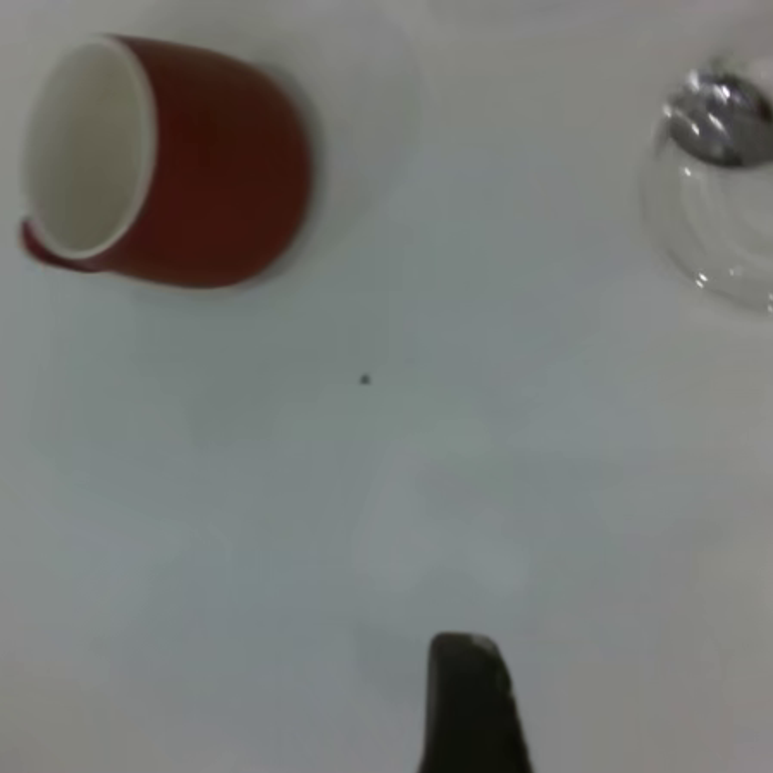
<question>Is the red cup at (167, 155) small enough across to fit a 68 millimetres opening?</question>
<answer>no</answer>
